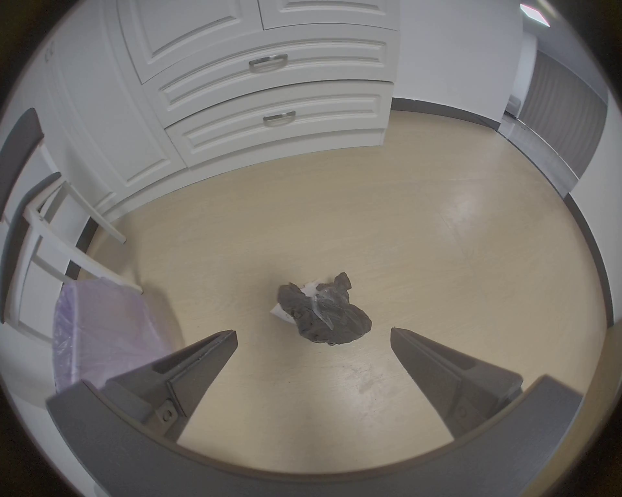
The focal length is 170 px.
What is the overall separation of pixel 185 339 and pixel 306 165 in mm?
636

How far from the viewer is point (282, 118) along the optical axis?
46.8 centimetres

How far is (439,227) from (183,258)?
0.719 m

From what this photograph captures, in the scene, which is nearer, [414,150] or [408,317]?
[408,317]

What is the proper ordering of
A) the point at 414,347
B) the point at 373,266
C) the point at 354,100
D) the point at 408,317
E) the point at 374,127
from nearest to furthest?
the point at 414,347
the point at 408,317
the point at 373,266
the point at 354,100
the point at 374,127

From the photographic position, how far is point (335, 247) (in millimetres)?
382

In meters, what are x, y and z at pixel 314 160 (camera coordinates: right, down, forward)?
(0.014, -0.324, 0.578)

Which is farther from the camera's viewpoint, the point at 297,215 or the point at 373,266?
the point at 297,215

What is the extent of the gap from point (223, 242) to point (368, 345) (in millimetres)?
419

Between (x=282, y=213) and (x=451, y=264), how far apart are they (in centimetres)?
45.3

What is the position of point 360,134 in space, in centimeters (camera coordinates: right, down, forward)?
(19.1, -43.8, 55.8)

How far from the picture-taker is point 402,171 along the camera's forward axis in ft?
1.667

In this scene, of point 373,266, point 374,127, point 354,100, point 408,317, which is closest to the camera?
point 408,317

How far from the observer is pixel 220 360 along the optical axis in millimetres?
69

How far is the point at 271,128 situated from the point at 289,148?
10.6 centimetres

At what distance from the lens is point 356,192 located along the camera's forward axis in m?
0.469

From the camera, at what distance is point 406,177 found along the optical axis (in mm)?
493

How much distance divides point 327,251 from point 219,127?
54.5 cm

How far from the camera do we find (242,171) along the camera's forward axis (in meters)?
0.600

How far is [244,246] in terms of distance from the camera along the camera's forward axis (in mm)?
410

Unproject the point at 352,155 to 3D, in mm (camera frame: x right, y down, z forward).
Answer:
(157, -353, 579)

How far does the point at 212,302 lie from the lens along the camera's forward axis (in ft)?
1.119

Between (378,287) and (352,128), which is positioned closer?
(378,287)
